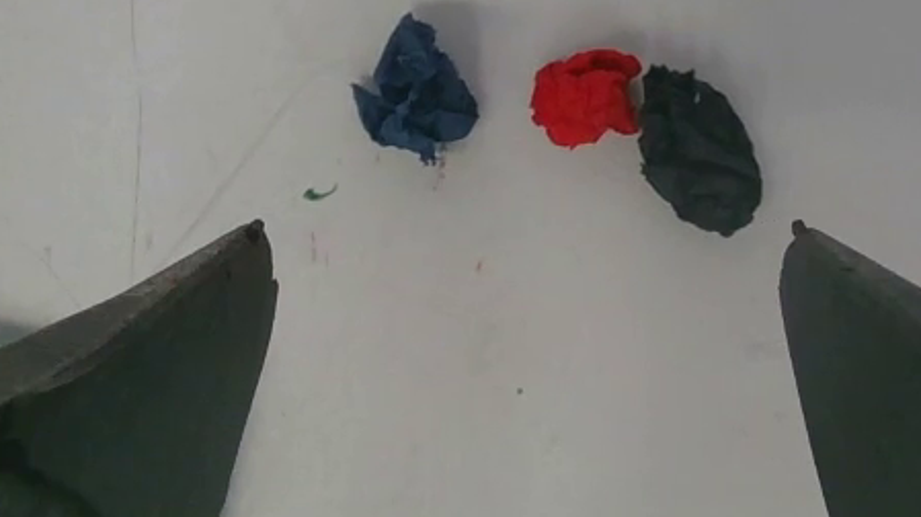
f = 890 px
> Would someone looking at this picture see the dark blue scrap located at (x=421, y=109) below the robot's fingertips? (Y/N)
N.
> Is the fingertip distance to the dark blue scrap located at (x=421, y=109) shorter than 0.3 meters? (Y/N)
Y.
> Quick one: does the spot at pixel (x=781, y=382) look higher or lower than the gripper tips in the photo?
Lower.
